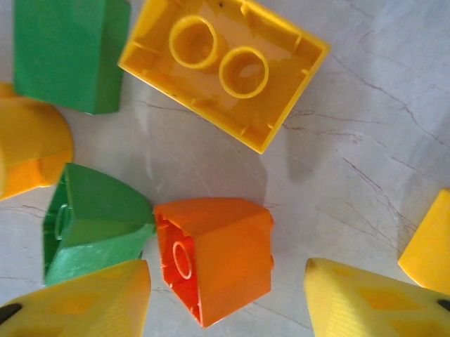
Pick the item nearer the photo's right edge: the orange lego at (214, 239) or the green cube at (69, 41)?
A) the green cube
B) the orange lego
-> B) the orange lego
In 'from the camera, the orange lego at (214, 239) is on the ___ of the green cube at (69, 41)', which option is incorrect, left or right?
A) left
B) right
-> A) left
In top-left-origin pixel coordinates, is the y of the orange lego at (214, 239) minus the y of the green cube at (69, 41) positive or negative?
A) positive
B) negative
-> A) positive
